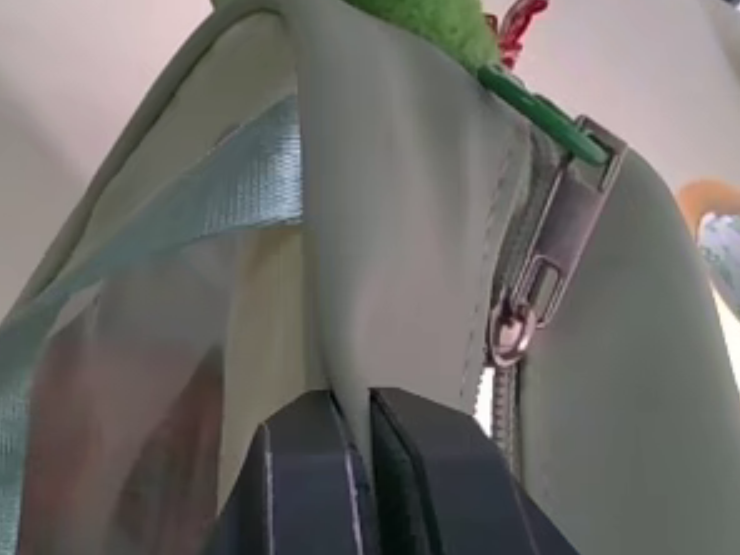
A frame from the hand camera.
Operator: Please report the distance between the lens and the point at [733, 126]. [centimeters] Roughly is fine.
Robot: Approximately 61 centimeters.
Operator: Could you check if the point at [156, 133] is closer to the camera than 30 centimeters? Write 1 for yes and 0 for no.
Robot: 1
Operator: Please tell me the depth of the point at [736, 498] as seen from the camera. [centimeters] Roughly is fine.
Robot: Approximately 13 centimeters.
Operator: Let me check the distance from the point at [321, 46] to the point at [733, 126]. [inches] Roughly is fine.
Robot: Approximately 21 inches.
